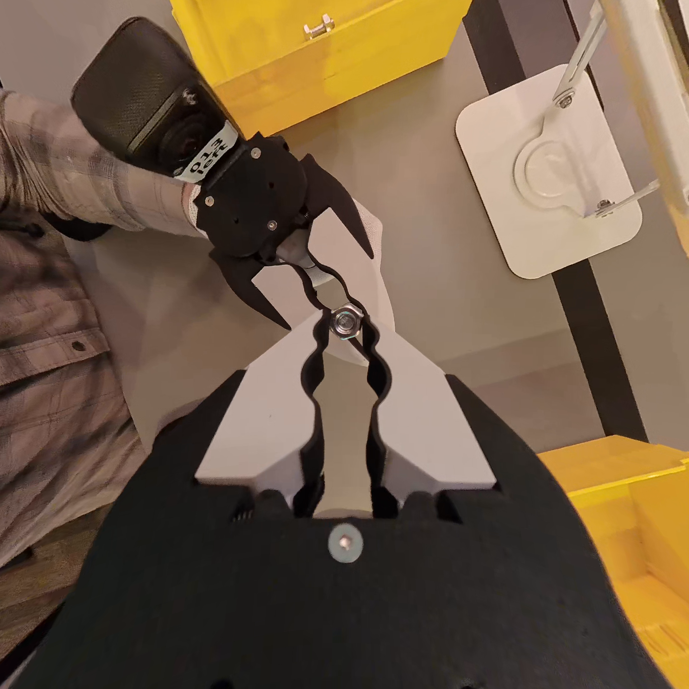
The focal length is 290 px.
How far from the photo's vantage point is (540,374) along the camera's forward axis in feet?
1.198

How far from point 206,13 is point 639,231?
60.0cm

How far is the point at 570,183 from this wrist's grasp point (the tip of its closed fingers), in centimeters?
37.7

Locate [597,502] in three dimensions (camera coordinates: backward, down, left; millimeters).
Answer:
(-370, 203, -323)

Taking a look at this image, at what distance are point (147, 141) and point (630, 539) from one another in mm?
603

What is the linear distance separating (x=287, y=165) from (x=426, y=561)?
0.193 m

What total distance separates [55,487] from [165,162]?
341 millimetres

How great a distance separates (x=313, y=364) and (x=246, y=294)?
10.7 centimetres

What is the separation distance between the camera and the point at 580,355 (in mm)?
362

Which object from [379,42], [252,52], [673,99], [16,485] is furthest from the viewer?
[252,52]

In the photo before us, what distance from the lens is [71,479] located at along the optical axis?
1.010ft

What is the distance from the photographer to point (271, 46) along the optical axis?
1.188 feet

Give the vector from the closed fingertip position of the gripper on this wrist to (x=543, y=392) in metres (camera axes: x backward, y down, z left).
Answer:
(-0.213, 0.076, -0.251)

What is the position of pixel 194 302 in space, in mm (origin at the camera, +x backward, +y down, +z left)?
(-379, -55, 196)

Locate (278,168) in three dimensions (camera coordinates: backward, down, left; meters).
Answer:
(-0.171, -0.104, 0.039)

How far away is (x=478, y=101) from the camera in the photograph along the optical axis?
352mm

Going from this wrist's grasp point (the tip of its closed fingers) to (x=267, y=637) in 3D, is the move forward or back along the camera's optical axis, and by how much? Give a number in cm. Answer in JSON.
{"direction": "back", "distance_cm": 11.3}

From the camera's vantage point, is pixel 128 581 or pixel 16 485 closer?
pixel 128 581

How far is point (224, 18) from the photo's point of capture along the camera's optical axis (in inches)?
14.25

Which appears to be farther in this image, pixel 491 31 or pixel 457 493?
pixel 491 31

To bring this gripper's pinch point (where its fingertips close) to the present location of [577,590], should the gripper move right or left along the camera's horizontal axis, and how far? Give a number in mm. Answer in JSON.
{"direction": "right", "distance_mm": 38}

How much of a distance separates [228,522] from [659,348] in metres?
0.513

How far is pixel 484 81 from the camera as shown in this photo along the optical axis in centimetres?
35.4

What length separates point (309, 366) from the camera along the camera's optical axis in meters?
0.098

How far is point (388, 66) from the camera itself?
0.332 metres

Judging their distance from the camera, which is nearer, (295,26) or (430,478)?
(430,478)

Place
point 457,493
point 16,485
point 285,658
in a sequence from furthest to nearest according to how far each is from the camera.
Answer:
1. point 16,485
2. point 457,493
3. point 285,658
